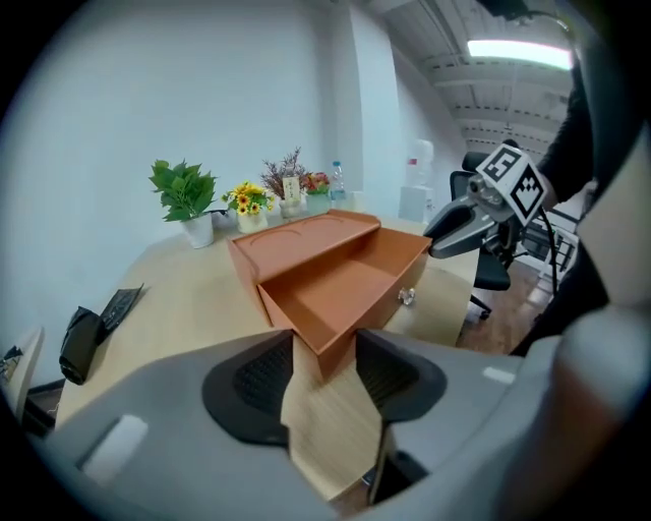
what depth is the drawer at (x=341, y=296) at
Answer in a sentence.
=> From the viewpoint of this photo, the drawer at (x=341, y=296) is 21.7 cm away.
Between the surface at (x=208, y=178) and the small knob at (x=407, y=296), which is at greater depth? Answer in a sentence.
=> Between the surface at (x=208, y=178) and the small knob at (x=407, y=296), the greater distance from the camera belongs to the surface at (x=208, y=178).
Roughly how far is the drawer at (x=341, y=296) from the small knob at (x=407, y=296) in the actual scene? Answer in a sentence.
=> The distance separating the drawer at (x=341, y=296) and the small knob at (x=407, y=296) is roughly 9.1 cm.
